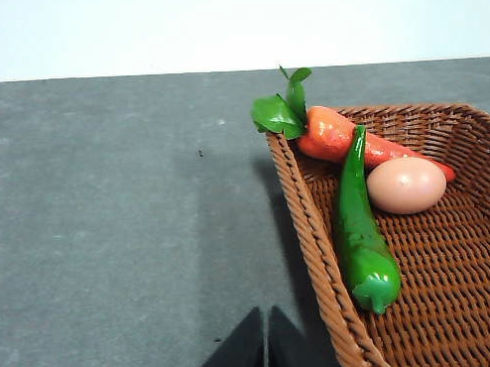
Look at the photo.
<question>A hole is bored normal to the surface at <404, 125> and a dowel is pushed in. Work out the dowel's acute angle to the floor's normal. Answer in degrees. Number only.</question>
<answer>74</answer>
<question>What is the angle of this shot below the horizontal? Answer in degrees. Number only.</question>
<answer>30</answer>
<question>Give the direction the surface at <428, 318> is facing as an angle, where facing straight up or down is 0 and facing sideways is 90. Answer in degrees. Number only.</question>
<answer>1</answer>
